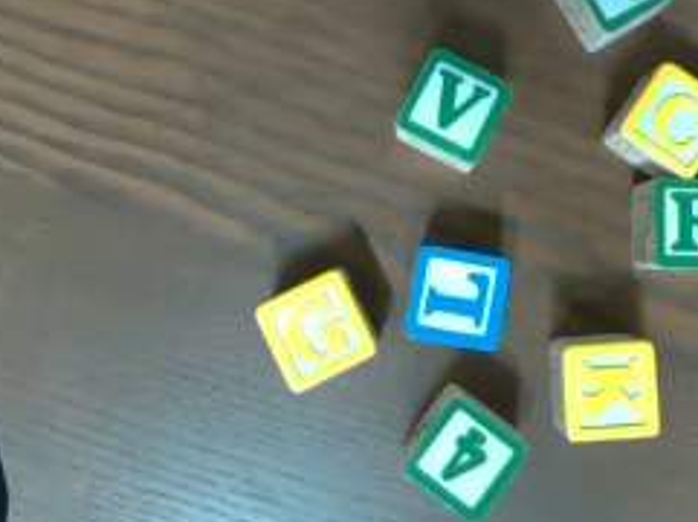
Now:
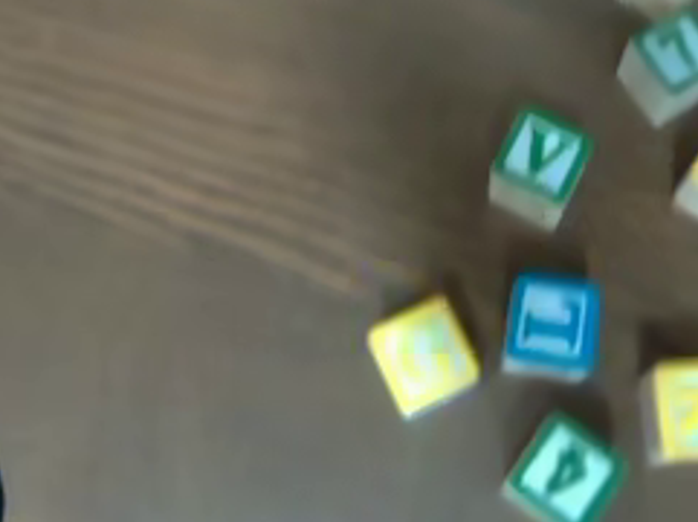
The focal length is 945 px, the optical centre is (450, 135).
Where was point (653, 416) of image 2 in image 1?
[560, 393]
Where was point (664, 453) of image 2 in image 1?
[570, 433]
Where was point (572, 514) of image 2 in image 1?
[468, 499]
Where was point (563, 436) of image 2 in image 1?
[462, 420]
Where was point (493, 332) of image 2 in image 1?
[397, 295]
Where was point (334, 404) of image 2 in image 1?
[224, 365]
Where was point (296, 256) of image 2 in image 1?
[181, 201]
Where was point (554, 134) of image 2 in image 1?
[468, 83]
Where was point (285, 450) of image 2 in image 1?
[172, 413]
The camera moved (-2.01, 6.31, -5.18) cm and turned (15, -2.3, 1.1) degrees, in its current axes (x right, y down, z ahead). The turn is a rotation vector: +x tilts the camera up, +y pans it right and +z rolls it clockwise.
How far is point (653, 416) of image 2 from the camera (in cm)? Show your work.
Match in image 1: (560, 393)
Lens distortion: small
Corrected for the turn = (560, 393) rotated by (-15, 2.3, -1.1) degrees = (622, 686)
Disparity in y = 686 - 416 = 270 px
Pixels from centre = 686 - 135 = 551 px
Depth = (focal length · move down - pixels from centre · move ahead) / disparity = (945 · 6.31 - 551 · (-5.18)) / 270 = (5962.95 - (-2854.18)) / 270 = 8817.13 / 270 = 32.7 cm
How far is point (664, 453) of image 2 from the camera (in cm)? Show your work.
Match in image 1: (570, 433)
Lens distortion: small
Corrected for the turn = (570, 433) rotated by (-15, 2.3, -1.1) degrees = (636, 737)
Disparity in y = 737 - 453 = 284 px
Pixels from centre = 737 - 135 = 602 px
Depth = (focal length · move down - pixels from centre · move ahead) / disparity = (945 · 6.31 - 602 · (-5.18)) / 284 = (5962.95 - (-3118.36)) / 284 = 9081.31 / 284 = 32.0 cm
